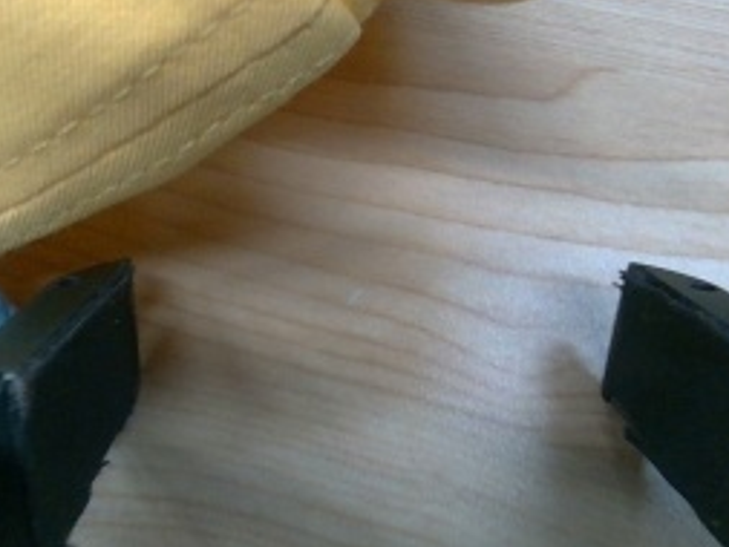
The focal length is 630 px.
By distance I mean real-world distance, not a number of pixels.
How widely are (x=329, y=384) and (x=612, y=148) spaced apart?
7.7 cm

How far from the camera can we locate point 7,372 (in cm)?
5.9

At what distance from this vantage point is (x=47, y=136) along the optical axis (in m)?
0.075

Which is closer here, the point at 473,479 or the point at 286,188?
the point at 473,479

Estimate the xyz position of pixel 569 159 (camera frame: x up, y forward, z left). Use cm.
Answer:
(2.3, 13.0, -4.1)

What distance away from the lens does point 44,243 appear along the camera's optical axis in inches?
4.45

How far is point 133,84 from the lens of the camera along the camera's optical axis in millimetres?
74

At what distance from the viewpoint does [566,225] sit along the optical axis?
4.83 inches

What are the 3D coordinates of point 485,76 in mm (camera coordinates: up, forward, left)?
(43, 139, -26)

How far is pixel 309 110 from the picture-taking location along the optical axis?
13.2 centimetres

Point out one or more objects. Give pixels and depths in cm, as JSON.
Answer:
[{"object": "hat", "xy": [15, 70], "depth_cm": 7.0}]

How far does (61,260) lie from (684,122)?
0.129 meters

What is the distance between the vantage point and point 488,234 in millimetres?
121

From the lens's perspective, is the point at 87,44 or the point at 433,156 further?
the point at 433,156

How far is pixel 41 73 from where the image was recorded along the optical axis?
2.78 inches

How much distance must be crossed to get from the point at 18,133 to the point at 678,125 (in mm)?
126

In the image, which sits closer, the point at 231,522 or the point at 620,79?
the point at 231,522

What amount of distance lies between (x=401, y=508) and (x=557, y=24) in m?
0.114
